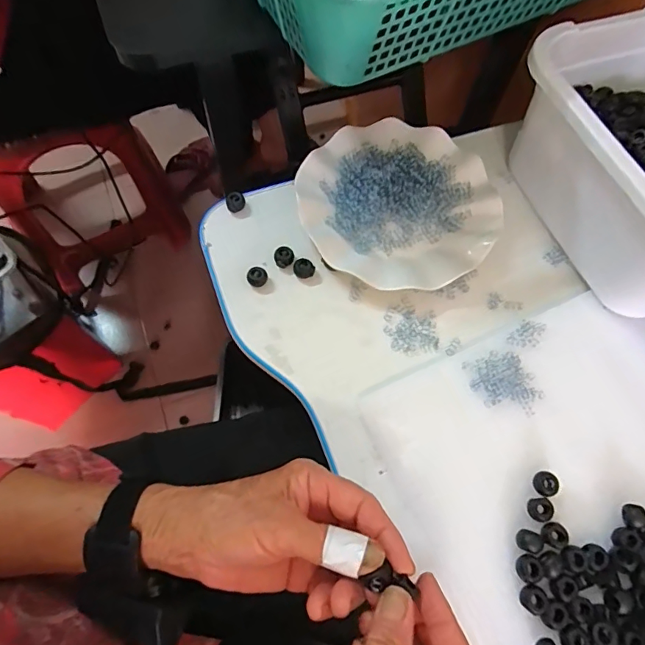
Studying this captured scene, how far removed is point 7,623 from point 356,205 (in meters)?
0.40

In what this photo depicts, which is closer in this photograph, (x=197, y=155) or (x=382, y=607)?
(x=382, y=607)

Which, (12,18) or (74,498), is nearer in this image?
(74,498)

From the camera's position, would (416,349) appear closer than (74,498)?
No

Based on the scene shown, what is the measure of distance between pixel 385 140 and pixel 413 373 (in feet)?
0.78

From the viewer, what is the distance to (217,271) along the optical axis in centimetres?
42.1

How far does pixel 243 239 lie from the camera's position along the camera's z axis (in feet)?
1.42

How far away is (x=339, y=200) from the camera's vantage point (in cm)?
44.1

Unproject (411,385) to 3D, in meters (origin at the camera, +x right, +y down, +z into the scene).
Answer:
(0.074, 0.052, 0.384)

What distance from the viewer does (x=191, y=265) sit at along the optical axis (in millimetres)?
1108

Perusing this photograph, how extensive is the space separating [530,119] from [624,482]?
0.32 m

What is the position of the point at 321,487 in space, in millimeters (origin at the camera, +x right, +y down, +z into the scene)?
(-1, 101, 286)

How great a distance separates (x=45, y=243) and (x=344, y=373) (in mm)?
879

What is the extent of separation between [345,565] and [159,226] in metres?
0.96

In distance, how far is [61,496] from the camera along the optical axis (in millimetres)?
295

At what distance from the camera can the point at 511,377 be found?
0.38m

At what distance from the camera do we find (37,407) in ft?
2.90

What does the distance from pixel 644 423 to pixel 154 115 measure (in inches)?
51.85

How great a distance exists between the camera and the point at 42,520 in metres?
0.29

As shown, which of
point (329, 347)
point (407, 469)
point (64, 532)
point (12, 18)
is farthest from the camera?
point (12, 18)

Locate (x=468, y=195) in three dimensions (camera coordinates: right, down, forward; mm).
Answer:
(142, -123, 450)

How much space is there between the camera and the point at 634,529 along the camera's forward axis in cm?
33.3

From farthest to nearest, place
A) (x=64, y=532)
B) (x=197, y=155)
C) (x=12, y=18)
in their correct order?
(x=197, y=155), (x=12, y=18), (x=64, y=532)
